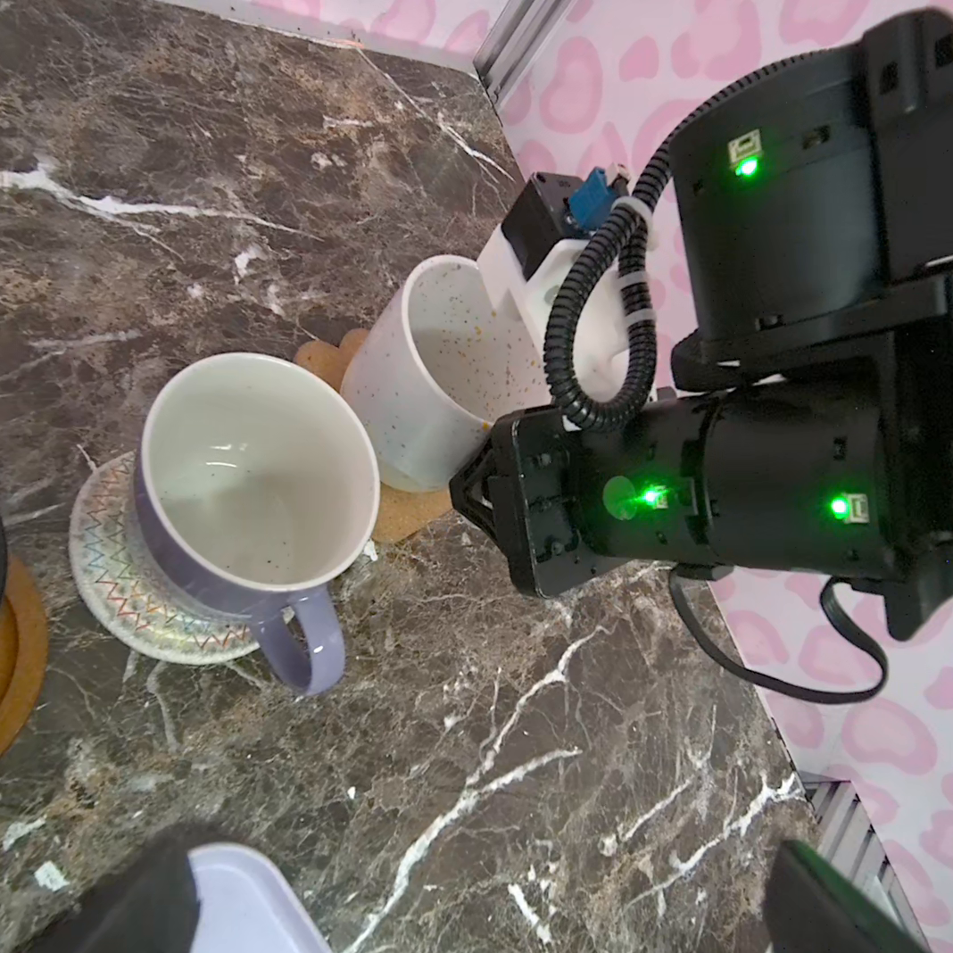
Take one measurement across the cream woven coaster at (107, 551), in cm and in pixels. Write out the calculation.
Actual size ~ 8.9 cm
Edge pixels: (81, 487), (199, 665)
Size in pixels = sqrt((199 - 81)**2 + (665 - 487)**2) = 214 px
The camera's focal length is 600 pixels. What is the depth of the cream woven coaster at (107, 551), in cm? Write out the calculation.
Depth = focal length * actual size / size in pixels = 600 * 8.9 / 214 = 25.0 cm
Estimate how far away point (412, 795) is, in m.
0.314
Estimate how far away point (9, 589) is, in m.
0.233
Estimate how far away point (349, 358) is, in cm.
37.0
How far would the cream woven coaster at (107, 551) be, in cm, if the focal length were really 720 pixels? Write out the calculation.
Depth = focal length * actual size / size in pixels = 720 * 8.9 / 214 = 29.9 cm
